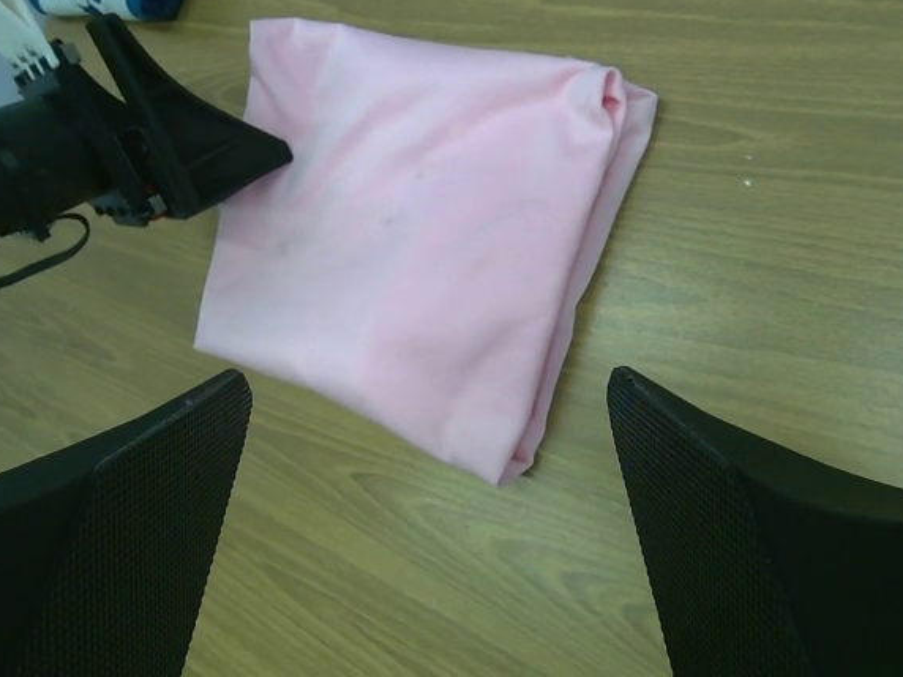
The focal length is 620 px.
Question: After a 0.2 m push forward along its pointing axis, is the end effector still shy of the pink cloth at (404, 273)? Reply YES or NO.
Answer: NO

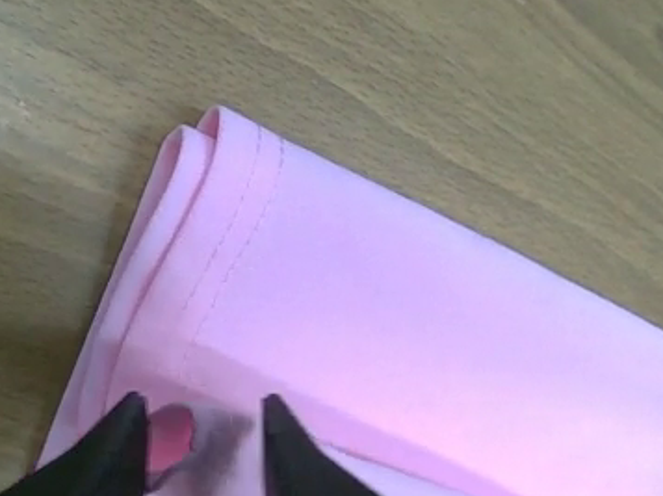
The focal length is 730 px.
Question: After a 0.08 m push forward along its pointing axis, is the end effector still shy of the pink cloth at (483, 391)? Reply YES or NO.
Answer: NO

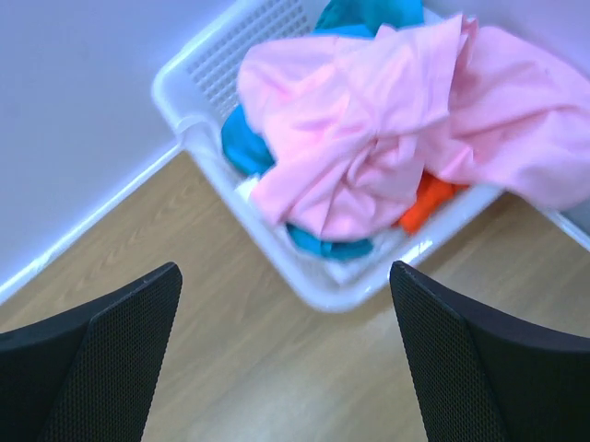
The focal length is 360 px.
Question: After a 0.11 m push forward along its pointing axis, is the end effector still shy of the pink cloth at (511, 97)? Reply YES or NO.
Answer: YES

